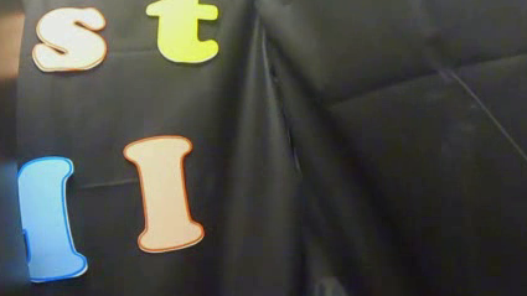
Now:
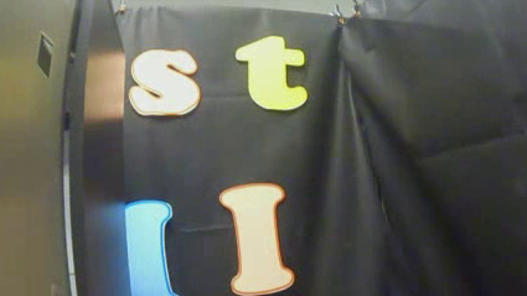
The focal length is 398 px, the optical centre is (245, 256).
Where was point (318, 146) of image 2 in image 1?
[228, 99]
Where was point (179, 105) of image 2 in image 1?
[83, 61]
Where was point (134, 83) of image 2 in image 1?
[38, 40]
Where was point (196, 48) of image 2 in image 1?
[106, 6]
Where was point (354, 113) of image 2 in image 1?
[266, 65]
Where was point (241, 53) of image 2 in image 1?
[152, 9]
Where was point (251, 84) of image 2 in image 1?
[160, 39]
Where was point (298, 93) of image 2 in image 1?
[209, 46]
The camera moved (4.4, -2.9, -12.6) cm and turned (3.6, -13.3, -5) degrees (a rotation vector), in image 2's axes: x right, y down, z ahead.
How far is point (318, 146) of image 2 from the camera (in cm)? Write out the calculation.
Same point in image 1: (228, 99)
Lens distortion: too large to triangulate
Estimated depth ≈ 117.6 cm
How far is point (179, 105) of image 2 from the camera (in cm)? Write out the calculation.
Same point in image 1: (83, 61)
Lens distortion: too large to triangulate
Estimated depth ≈ 104.0 cm
